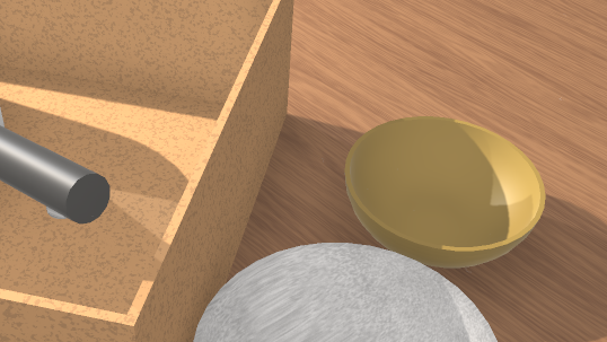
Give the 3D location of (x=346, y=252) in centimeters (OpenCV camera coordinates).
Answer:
(2.4, 4.6, 43.8)

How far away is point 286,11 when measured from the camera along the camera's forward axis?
0.508 meters

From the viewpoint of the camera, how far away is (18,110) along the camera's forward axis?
1.877 feet

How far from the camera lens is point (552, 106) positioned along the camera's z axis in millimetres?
622

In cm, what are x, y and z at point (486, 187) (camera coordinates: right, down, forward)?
(12.2, 1.1, 52.4)

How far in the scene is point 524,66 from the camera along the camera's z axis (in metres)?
0.664

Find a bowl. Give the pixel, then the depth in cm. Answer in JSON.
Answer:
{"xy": [442, 191], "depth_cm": 53.3}

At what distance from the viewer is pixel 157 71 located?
587 millimetres

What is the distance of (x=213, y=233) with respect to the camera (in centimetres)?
40.6

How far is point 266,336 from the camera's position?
1.392 feet

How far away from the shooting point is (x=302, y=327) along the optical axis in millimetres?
435
